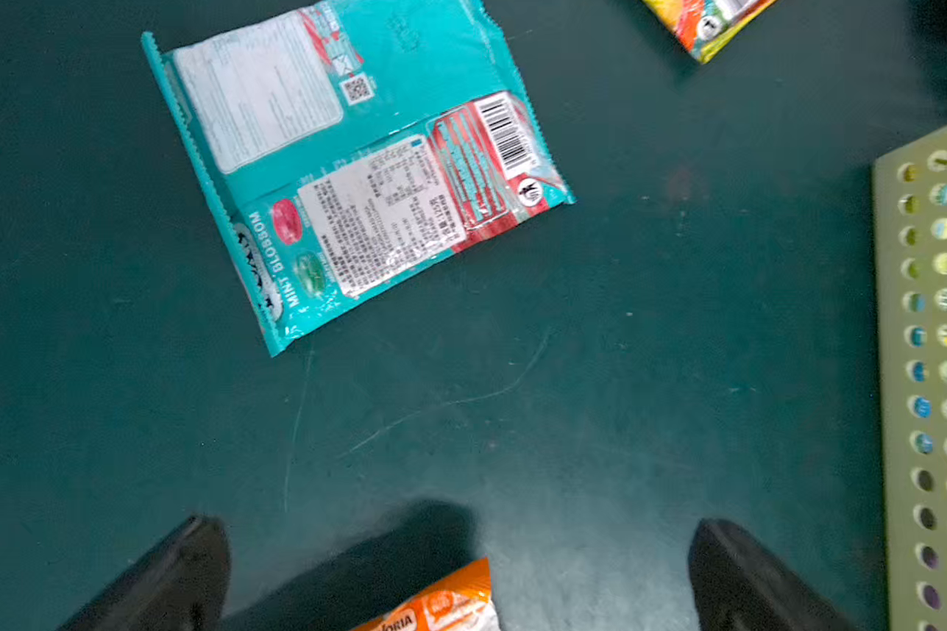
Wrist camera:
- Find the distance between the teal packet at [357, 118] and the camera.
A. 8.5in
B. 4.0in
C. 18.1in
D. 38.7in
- A.
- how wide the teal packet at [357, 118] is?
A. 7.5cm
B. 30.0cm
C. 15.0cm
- C.
